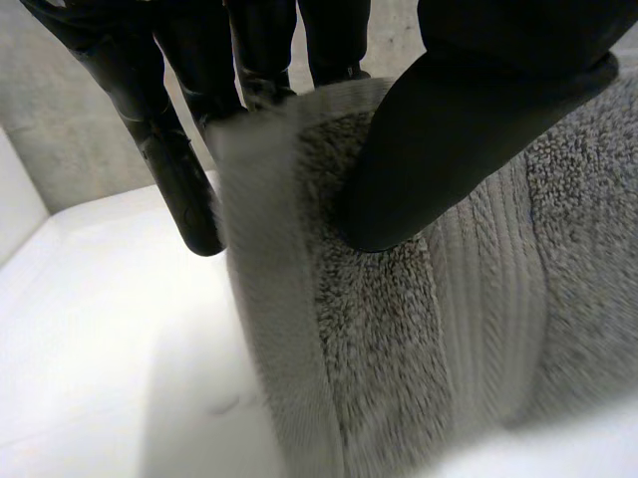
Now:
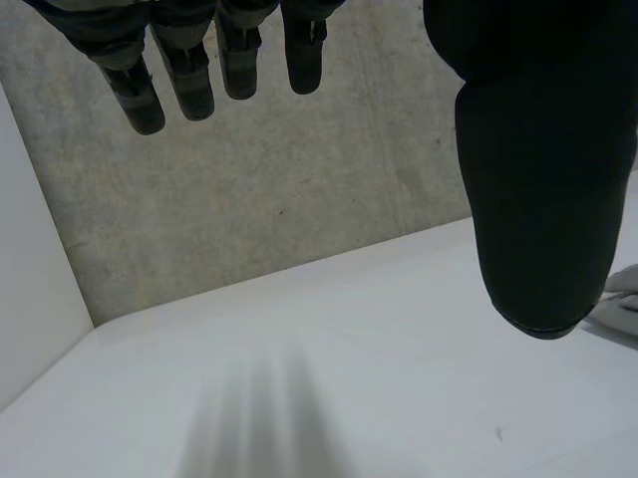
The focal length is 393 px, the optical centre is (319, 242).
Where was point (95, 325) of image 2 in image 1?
[51, 212]
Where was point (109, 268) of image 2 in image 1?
[58, 156]
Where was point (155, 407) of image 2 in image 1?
[139, 277]
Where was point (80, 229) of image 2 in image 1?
[20, 113]
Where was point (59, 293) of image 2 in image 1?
[10, 179]
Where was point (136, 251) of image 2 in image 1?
[85, 139]
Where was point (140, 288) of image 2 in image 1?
[93, 177]
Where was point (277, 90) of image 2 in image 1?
out of view
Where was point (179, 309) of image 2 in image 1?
[138, 198]
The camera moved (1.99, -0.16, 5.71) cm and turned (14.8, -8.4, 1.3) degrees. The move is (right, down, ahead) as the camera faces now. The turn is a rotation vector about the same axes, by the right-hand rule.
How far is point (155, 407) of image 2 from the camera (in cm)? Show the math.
Same point in image 1: (139, 277)
Lens distortion: small
With the camera's turn undone = (139, 277) rotated by (-14.8, 8.4, -1.3) degrees = (199, 383)
Shift in x = 199 - 155 = 44 px
Pixels from centre = 199 - 319 = -120 px
Depth = (focal length * move right - pixels from centre * move ahead) / shift = (393 * 1.99 - (-120) * 5.71) / 44 = (782.07 - (-685.2)) / 44 = 1467.27 / 44 = 33.3 cm
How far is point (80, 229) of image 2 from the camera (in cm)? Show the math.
Same point in image 1: (20, 113)
Lens distortion: small
With the camera's turn undone = (20, 113) rotated by (-14.8, 8.4, -1.3) degrees = (111, 231)
Shift in x = 111 - 80 = 31 px
Pixels from centre = 111 - 319 = -208 px
Depth = (focal length * move right - pixels from centre * move ahead) / shift = (393 * 1.99 - (-208) * 5.71) / 31 = (782.07 - (-1187.68)) / 31 = 1969.75 / 31 = 63.5 cm
